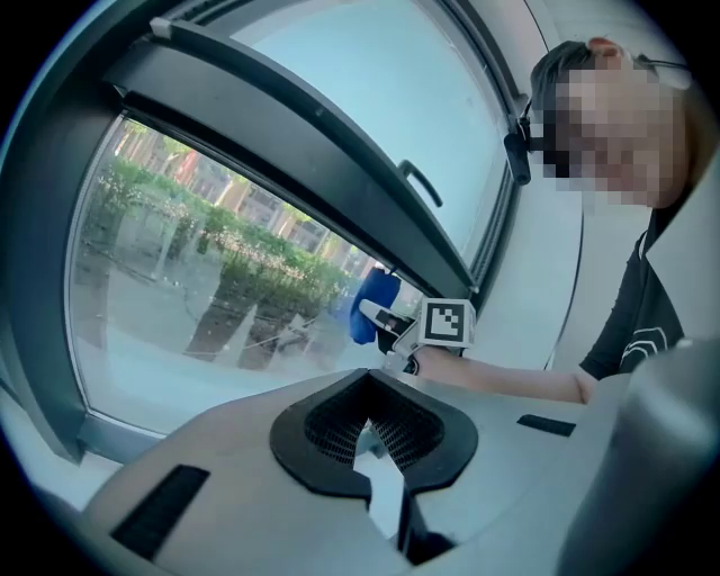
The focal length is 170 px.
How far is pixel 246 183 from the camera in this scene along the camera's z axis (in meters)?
0.20

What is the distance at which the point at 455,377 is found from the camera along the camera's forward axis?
0.633 ft

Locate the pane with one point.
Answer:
[201,270]

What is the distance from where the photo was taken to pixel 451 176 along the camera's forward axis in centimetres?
37.3

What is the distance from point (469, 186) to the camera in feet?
1.41

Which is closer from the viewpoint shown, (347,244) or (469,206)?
(347,244)

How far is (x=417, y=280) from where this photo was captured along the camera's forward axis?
0.38 m

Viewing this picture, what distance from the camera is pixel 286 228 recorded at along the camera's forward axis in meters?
0.27

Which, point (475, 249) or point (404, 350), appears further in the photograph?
point (475, 249)

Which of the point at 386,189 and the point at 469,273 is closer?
the point at 386,189

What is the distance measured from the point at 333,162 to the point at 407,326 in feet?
0.79

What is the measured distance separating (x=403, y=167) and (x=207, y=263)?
0.37 metres

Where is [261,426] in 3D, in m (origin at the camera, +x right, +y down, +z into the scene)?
(-0.037, 0.052, 0.046)

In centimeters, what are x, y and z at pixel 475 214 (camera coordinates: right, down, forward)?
(38.0, -24.3, 49.3)

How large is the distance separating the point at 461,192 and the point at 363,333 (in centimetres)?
46.8

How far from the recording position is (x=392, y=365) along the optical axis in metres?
0.25

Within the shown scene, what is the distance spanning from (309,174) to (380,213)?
10.9 cm

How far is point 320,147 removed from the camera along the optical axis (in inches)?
6.26
